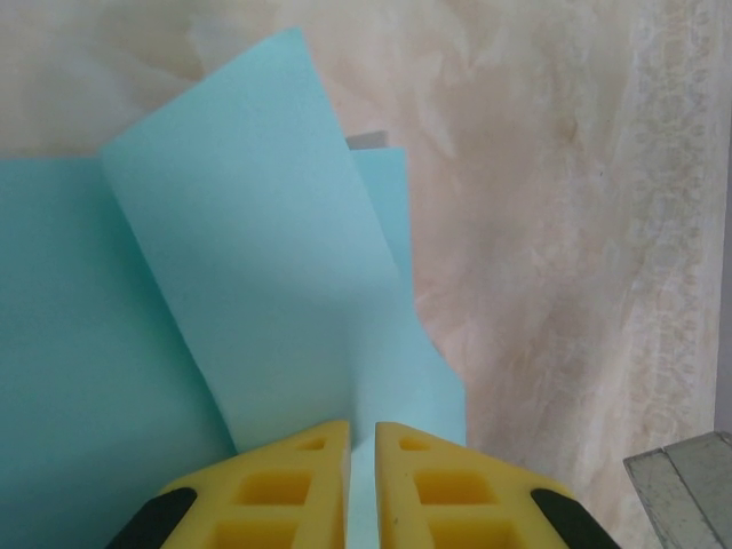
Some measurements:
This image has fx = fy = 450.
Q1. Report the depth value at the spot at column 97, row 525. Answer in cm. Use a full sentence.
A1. The estimated depth of the spot at column 97, row 525 from the camera is 6.5 centimeters.

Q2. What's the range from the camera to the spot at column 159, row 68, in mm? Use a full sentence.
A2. The spot at column 159, row 68 sits 67 millimeters from the camera.

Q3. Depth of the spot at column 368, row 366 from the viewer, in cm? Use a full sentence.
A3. The spot at column 368, row 366 sits 9.9 centimeters from the camera.

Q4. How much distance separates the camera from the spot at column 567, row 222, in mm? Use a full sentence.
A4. Measured from the camera, the spot at column 567, row 222 is 175 millimeters away.

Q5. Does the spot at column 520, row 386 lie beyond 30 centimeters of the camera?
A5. No

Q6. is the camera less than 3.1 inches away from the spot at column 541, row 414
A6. No

